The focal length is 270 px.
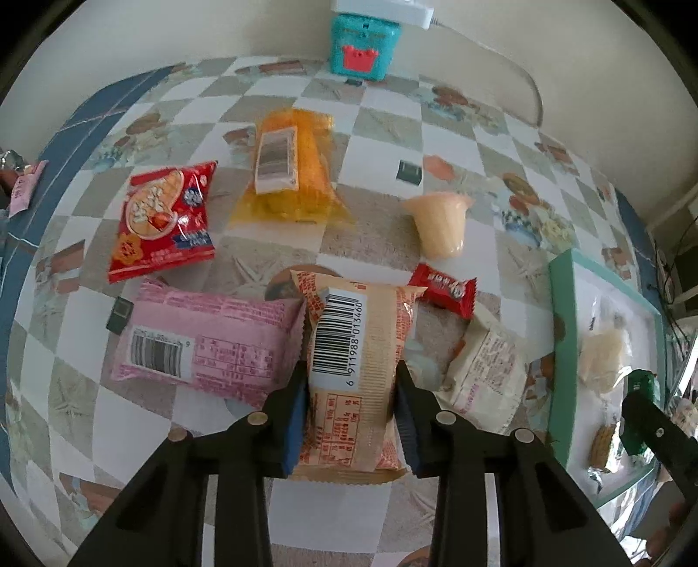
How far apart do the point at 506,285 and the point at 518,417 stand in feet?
0.319

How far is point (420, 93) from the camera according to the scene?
10.08 inches

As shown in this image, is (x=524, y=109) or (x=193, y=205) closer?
(x=193, y=205)

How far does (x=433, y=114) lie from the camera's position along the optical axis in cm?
23.9

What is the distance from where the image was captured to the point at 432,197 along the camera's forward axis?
147 mm

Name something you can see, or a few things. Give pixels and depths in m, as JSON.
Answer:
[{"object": "cream packet", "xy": [489, 371], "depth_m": 0.135}]

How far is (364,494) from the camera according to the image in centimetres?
12.2

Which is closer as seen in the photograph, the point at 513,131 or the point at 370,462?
the point at 370,462

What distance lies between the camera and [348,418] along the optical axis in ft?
0.304

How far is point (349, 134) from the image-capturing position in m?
0.205

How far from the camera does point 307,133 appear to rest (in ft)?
0.474

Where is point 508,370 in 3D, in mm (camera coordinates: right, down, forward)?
(97, 42, 137)

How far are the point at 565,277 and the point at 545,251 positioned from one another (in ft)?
0.139

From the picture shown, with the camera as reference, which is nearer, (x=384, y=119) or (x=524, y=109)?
(x=384, y=119)

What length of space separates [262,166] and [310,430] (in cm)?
13.7

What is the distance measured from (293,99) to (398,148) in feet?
0.415

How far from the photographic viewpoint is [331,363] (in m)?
0.098

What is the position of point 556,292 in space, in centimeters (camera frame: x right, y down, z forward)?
(17.5, -0.6, 17.5)
